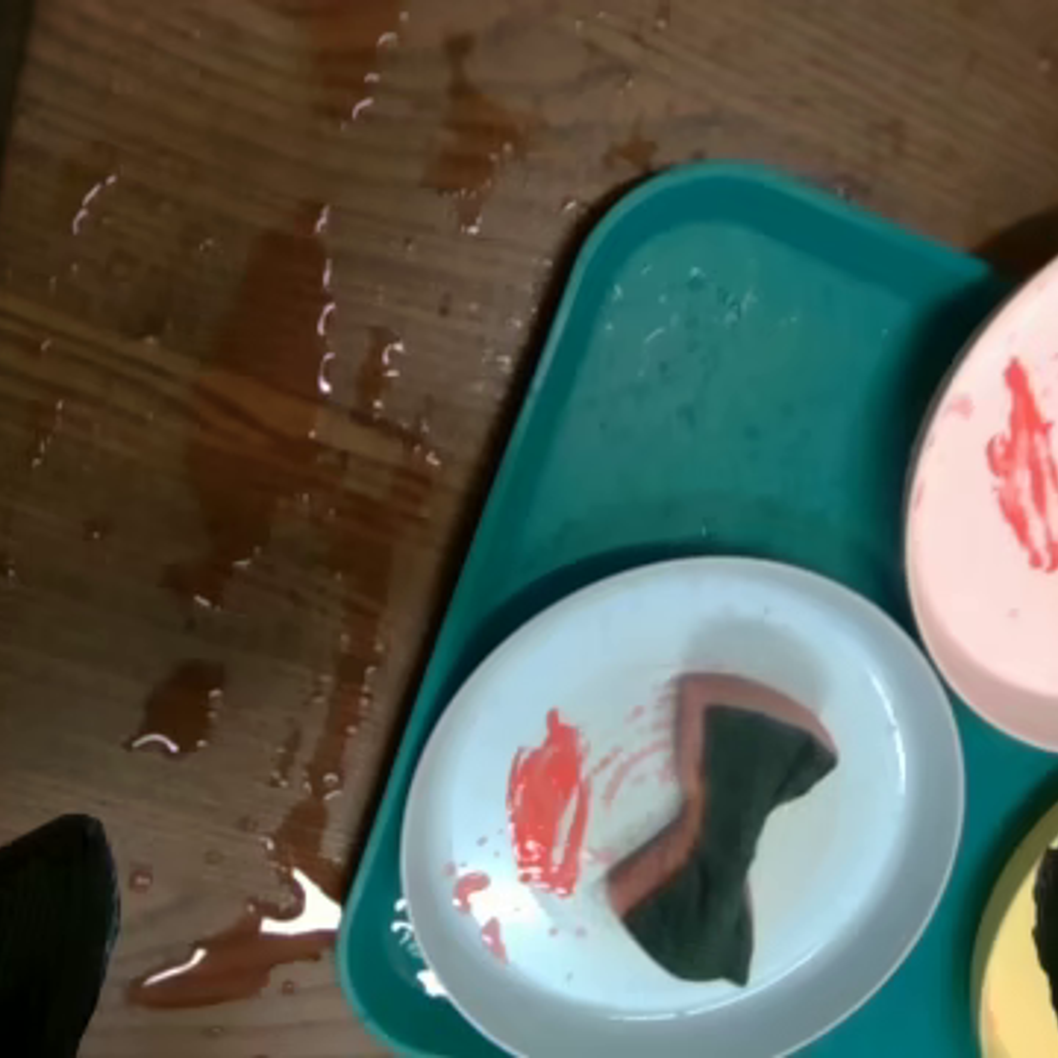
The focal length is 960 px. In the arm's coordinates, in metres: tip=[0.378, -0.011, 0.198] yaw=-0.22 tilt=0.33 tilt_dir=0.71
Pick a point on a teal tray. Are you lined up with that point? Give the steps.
Teal tray: at (724, 383)
Going straight down, the gripper lands at: (438, 516)
Error right in the image ≈ 0.088 m
Error up in the image ≈ 0.040 m
Image right, in the arm's axes = (cos(yaw), sin(yaw)) = (cos(-0.22), sin(-0.22)) = (0.976, -0.218)
Image up, in the arm's axes = (-sin(yaw), cos(yaw)) = (0.218, 0.976)
Move = error right * image right + error up * image up = 0.088 * (0.976, -0.218) + 0.040 * (0.218, 0.976) = (0.095, 0.020) m
New position = tip + move = (0.378, -0.011) + (0.095, 0.020) = (0.473, 0.009) m
Distance to move = sqrt(0.095^2 + 0.020^2) = 0.097 m
Lined up (within 0.02 m)? 0.097 >= 0.02, so no
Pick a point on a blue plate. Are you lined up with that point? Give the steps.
Blue plate: at (815, 677)
Going straight down, the gripper lands at: (438, 516)
Error right in the image ≈ 0.124 m
Error up in the image ≈ -0.056 m
Image right, in the arm's axes = (cos(yaw), sin(yaw)) = (cos(-0.22), sin(-0.22)) = (0.976, -0.218)
Image up, in the arm's axes = (-sin(yaw), cos(yaw)) = (0.218, 0.976)
Move = error right * image right + error up * image up = 0.124 * (0.976, -0.218) + (-0.056) * (0.218, 0.976) = (0.109, -0.082) m
New position = tip + move = (0.378, -0.011) + (0.109, -0.082) = (0.487, -0.093) m
Distance to move = sqrt(0.109^2 + (-0.082)^2) = 0.136 m
Lined up (within 0.02 m)? 0.136 >= 0.02, so no
